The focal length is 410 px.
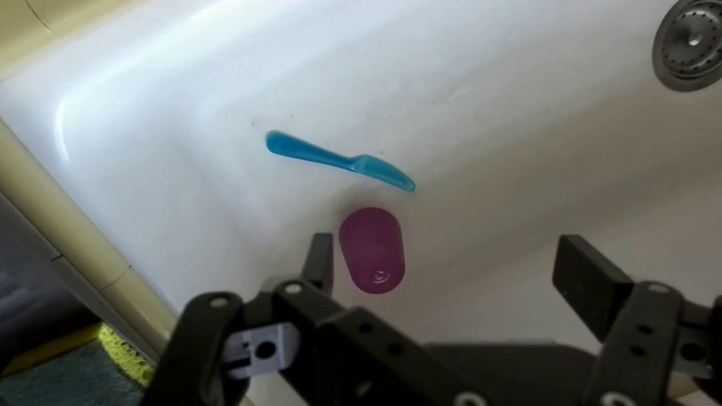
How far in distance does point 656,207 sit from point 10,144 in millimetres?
666

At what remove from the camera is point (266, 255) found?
50.5 centimetres

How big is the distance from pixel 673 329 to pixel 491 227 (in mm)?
444

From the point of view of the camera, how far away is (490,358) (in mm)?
91

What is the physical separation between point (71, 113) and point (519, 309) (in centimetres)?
56.0

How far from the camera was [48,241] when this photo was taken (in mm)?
281

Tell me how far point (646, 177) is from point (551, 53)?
213mm

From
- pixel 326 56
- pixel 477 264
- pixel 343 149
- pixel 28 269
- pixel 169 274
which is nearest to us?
pixel 28 269

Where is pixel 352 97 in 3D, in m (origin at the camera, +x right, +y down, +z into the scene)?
(-0.012, -0.114, 0.440)

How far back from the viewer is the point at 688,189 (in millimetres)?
533

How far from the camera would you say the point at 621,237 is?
1.814 ft

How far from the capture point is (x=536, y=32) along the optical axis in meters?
0.433

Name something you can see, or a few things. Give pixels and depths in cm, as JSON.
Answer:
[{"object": "purple cup", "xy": [373, 251], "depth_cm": 43.8}, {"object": "blue knife", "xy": [338, 160], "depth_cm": 46.5}]

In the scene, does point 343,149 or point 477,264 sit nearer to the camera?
point 343,149

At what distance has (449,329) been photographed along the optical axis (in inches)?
23.21

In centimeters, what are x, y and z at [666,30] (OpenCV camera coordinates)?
(32.5, -18.7, 44.5)

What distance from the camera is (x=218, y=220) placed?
0.433 m

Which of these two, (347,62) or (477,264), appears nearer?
(347,62)
